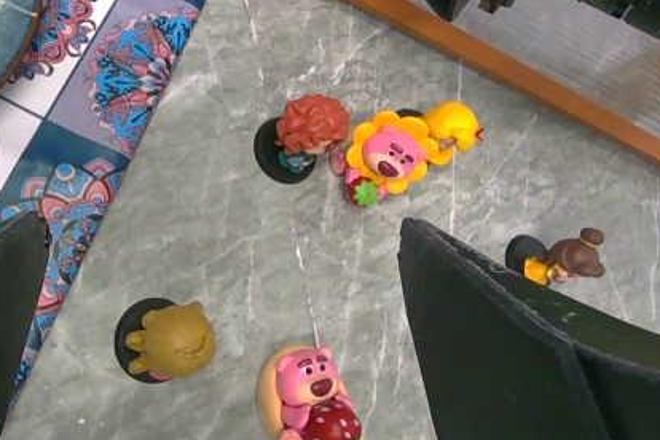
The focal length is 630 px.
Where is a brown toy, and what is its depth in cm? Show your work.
Location: (569, 259)
Edges: (505, 262), (597, 253)
Size in pixels = √((597 − 505)² + (262 − 253)²) = 92 px
Physical size ≈ 6.4 cm
Distance from the camera = focal length × physical size / size in pixels = 630 × 6.4 / 92 = 43.8 cm
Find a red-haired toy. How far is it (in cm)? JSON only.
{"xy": [314, 126], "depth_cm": 37.5}
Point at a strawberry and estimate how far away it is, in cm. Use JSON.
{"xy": [332, 431], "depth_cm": 33.0}
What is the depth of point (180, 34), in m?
0.41
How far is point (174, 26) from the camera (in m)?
0.41
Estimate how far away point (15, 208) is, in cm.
34.4
